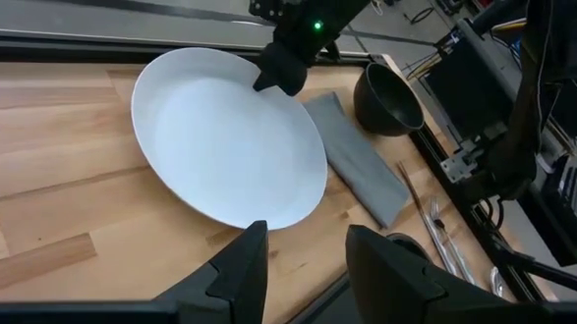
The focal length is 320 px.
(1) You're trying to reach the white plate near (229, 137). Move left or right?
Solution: left
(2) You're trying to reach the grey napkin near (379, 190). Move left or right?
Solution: right
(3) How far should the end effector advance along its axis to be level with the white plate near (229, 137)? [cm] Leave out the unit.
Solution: 31.1
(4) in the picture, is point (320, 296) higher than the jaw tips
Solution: no
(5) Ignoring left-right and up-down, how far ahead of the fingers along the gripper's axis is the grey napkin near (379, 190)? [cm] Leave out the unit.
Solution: 39.6
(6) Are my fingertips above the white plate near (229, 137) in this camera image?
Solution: no
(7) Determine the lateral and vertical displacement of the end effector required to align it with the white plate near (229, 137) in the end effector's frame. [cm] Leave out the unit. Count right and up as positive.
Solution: (-7.5, -3.4)
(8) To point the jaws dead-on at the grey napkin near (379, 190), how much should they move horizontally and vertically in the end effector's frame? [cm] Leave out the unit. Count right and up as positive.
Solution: (15.6, -14.2)
